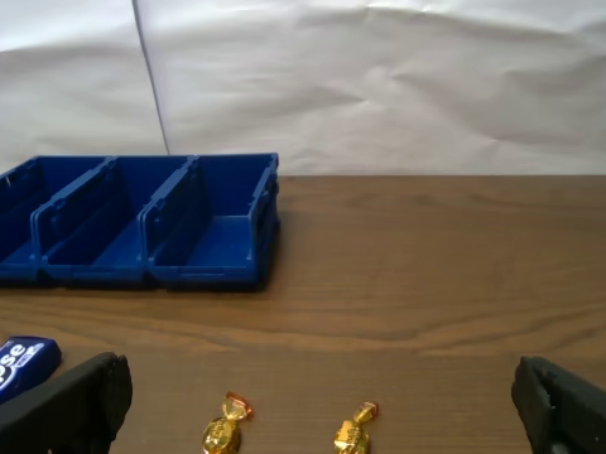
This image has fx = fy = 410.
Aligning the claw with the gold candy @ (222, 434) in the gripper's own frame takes 6.6 centimeters to the left and 15.6 centimeters down.
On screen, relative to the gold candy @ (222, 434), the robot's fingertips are higher.
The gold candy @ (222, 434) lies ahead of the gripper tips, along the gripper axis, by 8.9 centimeters.
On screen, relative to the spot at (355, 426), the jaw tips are higher.
